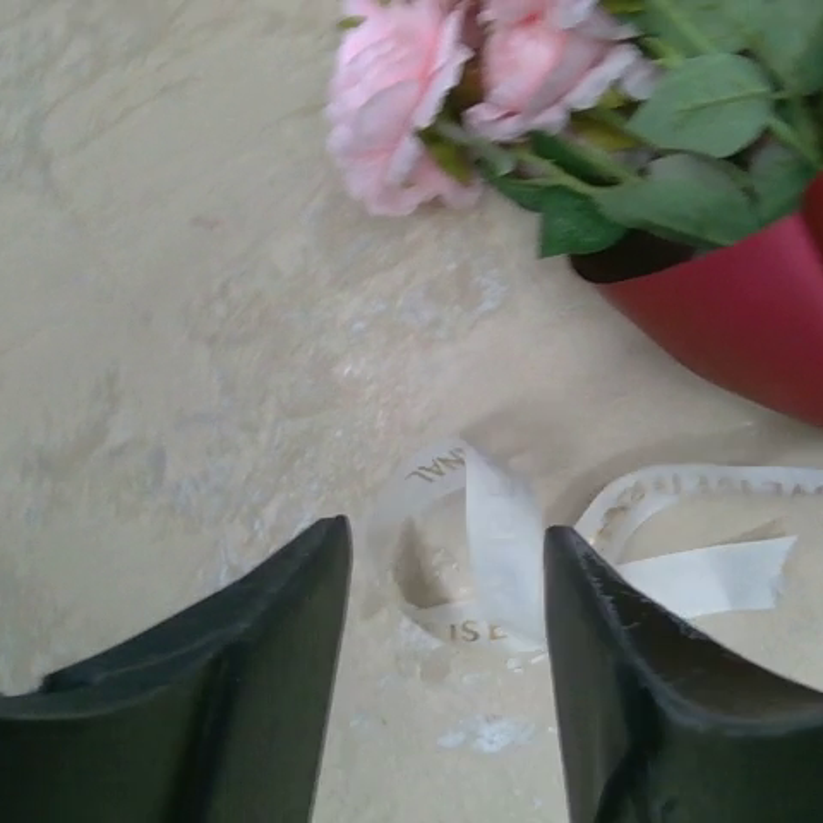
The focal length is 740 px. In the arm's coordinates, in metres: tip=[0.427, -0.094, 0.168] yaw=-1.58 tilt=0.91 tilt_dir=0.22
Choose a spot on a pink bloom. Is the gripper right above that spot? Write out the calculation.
Pink bloom: pixel (551, 67)
Going straight down, the gripper lands at: (569, 492)
Offset right in the picture ≈ 0.005 m (measured in the arm's xy plane; from this camera angle, the point appears left of the landing spot)
Offset up in the picture ≈ 0.137 m
Picture right, in the arm's axes = (cos(yaw), sin(yaw)) = (cos(-1.58), sin(-1.58)) = (-0.009, -1.000)
Picture up, in the arm's axes = (-sin(yaw), cos(yaw)) = (1.000, -0.009)
Move = offset right × picture right + offset up × picture up = 0.005 × (-0.009, -1.000) + 0.137 × (1.000, -0.009) = (0.137, -0.006) m
Target = tip + move = (0.427, -0.094) + (0.137, -0.006) = (0.564, -0.100) m
Length of the move = √(0.137² + (-0.006)²) = 0.137 m
Lined up (within 0.02 m)? 0.137 ≥ 0.02, so no
